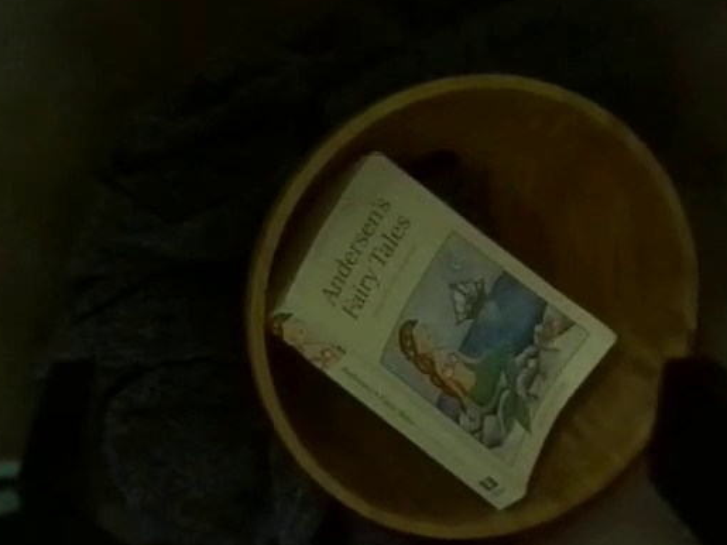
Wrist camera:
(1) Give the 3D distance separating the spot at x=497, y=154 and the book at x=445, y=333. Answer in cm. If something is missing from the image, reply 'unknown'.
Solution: About 12.9 cm
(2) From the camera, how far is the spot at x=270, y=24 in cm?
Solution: About 75.0 cm
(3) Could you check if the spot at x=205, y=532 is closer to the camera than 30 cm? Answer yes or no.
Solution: No
